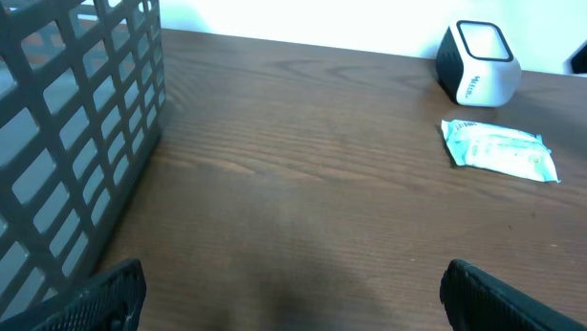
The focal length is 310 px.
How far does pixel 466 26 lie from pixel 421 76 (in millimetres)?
92

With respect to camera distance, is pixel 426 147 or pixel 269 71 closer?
pixel 426 147

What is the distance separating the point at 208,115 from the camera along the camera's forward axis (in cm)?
37.3

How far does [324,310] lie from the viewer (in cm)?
22.1

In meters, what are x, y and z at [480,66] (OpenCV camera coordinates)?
(0.254, -0.135, 0.421)

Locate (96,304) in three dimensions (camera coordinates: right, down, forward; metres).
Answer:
(-0.050, 0.035, 0.077)

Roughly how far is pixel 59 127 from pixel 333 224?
210 millimetres

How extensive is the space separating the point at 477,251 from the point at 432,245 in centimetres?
4.1

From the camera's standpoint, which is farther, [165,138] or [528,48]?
[528,48]

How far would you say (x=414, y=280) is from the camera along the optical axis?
24.7cm

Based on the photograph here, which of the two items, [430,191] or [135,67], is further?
[430,191]

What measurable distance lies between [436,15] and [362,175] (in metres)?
0.373

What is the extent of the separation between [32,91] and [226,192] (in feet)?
0.563

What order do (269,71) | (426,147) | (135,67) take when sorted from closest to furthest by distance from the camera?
1. (135,67)
2. (426,147)
3. (269,71)

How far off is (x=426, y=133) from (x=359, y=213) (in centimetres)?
17.5

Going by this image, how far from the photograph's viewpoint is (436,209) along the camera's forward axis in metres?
0.305

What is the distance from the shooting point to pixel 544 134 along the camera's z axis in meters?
0.426

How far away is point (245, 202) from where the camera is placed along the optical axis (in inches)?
11.18

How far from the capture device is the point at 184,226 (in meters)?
0.258

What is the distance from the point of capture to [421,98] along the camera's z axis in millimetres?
463

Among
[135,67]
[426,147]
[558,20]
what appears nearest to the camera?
[135,67]

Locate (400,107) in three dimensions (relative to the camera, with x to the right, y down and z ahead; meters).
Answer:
(0.149, -0.081, 0.436)

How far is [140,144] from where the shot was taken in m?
0.282
